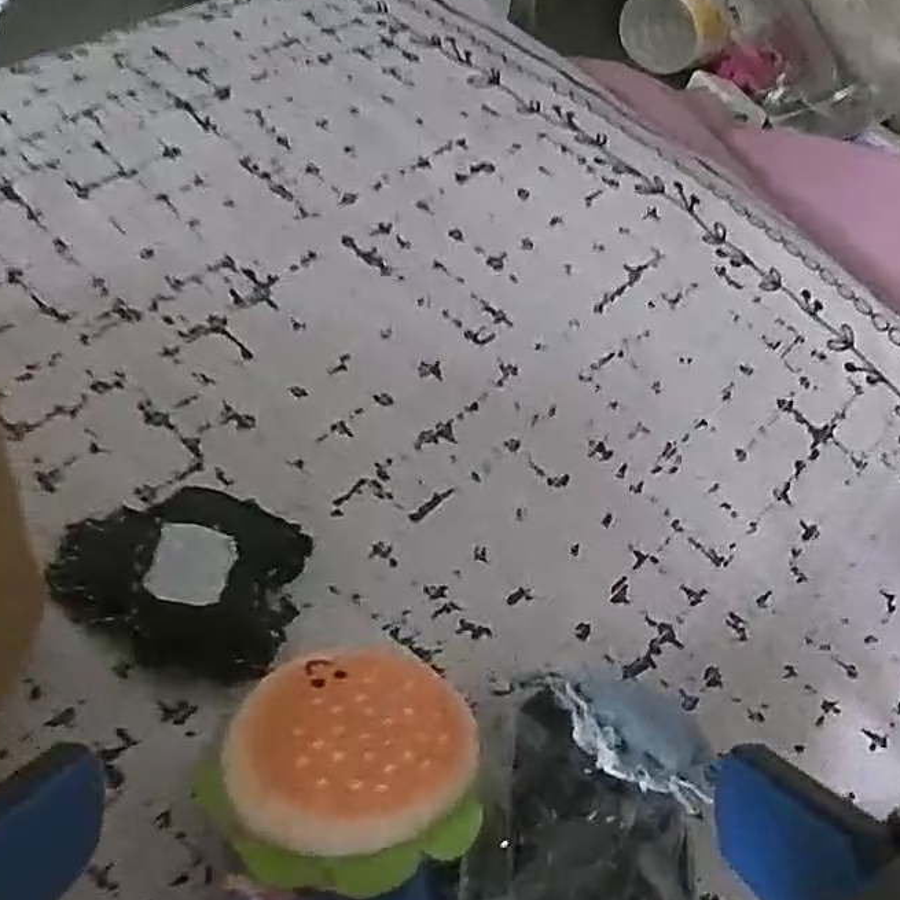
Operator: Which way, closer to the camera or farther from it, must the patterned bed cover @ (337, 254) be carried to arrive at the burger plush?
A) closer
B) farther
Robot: A)
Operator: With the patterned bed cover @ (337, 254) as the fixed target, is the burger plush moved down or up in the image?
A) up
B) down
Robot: A)
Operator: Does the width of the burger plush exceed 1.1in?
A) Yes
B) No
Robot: A)
